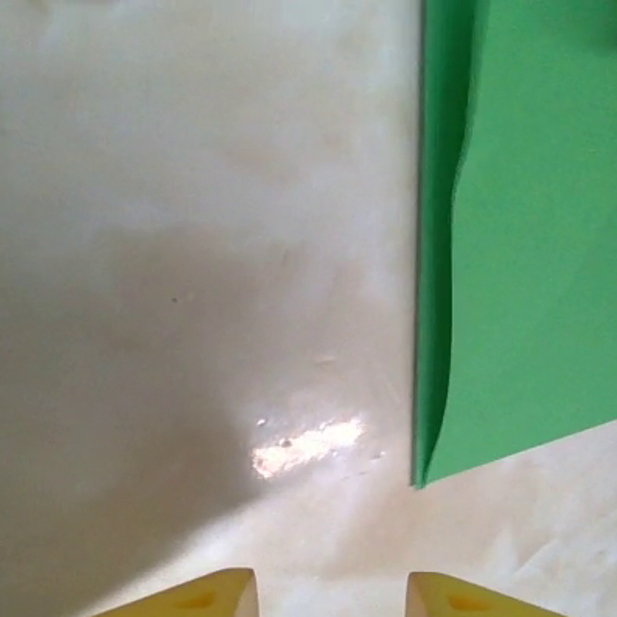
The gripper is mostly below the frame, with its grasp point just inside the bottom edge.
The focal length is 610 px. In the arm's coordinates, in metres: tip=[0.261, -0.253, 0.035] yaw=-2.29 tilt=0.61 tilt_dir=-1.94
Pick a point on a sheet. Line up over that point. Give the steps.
Sheet: at (563, 233)
Going straight down, the gripper lands at: (264, 538)
Error right in the image ≈ 0.074 m
Error up in the image ≈ 0.054 m
Image right, in the arm's axes = (cos(yaw), sin(yaw)) = (cos(-2.29), sin(-2.29)) = (-0.659, -0.752)
Image up, in the arm's axes = (-sin(yaw), cos(yaw)) = (0.752, -0.659)
Move = error right × image right + error up × image up = 0.074 × (-0.659, -0.752) + 0.054 × (0.752, -0.659) = (-0.008, -0.091) m
Goal = tip + move = (0.261, -0.253) + (-0.008, -0.091) = (0.253, -0.344) m
Distance to move = √((-0.008)² + (-0.091)²) = 0.091 m
Already lined up (within 0.02 m)? 0.091 ≥ 0.02, so no
